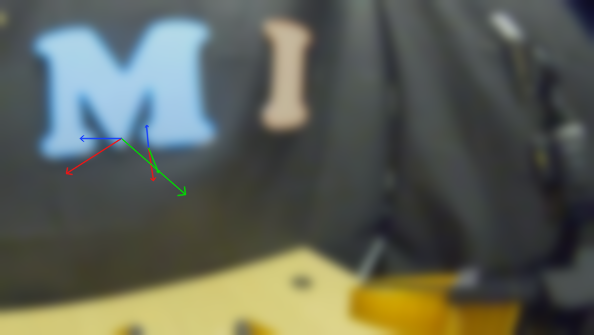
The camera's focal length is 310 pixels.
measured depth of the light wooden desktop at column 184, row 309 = 530 mm
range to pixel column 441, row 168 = 783 mm
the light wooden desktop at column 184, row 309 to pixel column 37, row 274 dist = 318 mm
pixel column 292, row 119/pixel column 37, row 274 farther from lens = pixel column 292, row 119
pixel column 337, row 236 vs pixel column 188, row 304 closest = pixel column 188, row 304
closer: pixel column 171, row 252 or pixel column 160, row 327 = pixel column 160, row 327
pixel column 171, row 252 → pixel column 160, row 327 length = 184 mm
